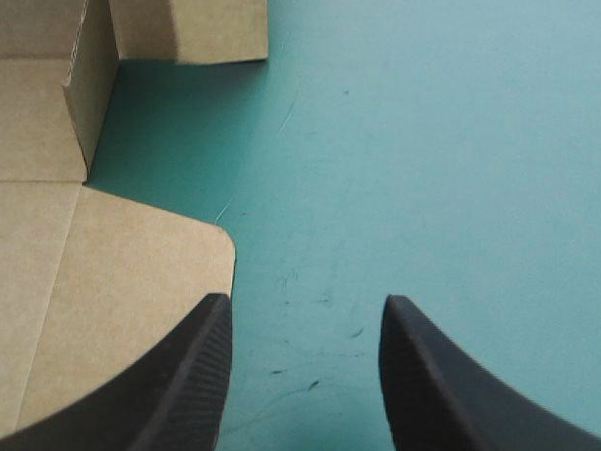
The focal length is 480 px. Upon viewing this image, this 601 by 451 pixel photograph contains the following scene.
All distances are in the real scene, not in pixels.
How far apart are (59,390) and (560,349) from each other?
24.7cm

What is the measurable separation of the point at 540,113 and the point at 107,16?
0.916 feet

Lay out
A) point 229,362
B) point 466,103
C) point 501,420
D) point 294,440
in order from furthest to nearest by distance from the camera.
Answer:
point 466,103, point 294,440, point 229,362, point 501,420

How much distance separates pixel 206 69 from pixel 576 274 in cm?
25.5

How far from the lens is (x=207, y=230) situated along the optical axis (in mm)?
276

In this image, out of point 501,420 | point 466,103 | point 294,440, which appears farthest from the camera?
point 466,103

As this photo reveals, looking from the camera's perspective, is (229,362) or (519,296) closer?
(229,362)

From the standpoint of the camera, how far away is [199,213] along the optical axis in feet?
0.921

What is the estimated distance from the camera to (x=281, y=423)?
234 millimetres

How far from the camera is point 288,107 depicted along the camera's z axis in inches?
12.10

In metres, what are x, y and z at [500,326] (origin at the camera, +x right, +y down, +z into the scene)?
(0.100, 0.050, 0.246)

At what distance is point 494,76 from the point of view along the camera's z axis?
30.9cm

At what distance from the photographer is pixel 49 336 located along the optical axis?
257mm

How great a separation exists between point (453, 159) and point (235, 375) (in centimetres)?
17.2

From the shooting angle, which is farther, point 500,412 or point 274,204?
point 274,204

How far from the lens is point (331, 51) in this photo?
0.325m

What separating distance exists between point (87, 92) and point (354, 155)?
0.535 ft

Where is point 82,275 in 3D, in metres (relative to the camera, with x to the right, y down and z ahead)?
(-0.120, 0.028, 0.269)

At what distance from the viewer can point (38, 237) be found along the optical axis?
28.0cm

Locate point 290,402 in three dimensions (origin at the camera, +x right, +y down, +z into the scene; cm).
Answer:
(-0.5, 8.5, 23.7)

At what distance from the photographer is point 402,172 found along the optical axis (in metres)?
0.284

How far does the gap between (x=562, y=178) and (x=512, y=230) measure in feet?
0.153
